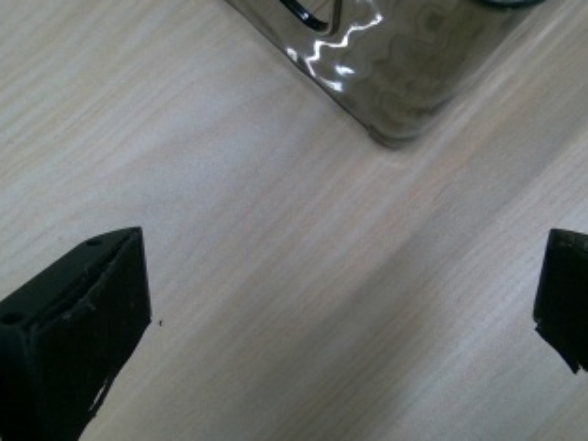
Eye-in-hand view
Find the depth of pixel 68,100. -> 14.7 cm
Find the depth of pixel 216,136. -> 14.4 cm
Find the depth of pixel 6,258. -> 14.0 cm
Find the depth of pixel 14,212. -> 14.2 cm
